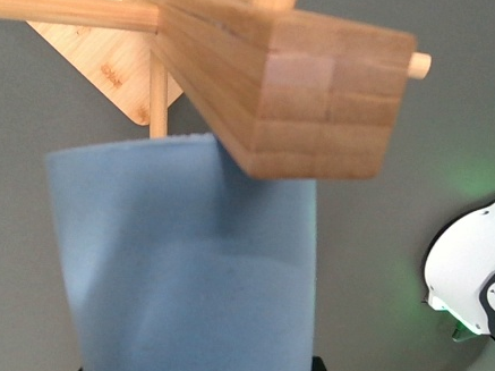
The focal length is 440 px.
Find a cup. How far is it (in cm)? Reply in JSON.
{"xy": [188, 255], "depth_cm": 10.3}
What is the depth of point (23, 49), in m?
0.35
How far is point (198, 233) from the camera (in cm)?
10.1
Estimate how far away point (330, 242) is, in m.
0.54
